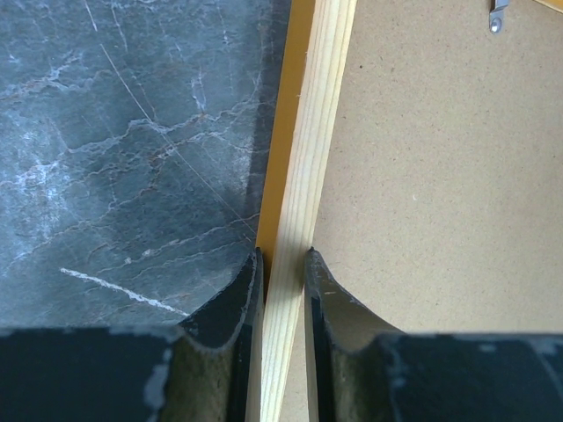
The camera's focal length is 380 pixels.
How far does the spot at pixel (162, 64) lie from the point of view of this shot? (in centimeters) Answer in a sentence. The spot at pixel (162, 64) appears at a camera distance of 12.4 centimetres.
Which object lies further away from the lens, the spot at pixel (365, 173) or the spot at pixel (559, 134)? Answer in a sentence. As for the spot at pixel (365, 173) and the spot at pixel (559, 134), the farther away is the spot at pixel (559, 134).
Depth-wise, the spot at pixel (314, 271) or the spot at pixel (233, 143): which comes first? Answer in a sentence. Depth-wise, of the spot at pixel (314, 271) and the spot at pixel (233, 143), the nearer is the spot at pixel (314, 271).
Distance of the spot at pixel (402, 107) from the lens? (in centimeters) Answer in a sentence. In this image, the depth of the spot at pixel (402, 107) is roughly 15.9 centimetres.
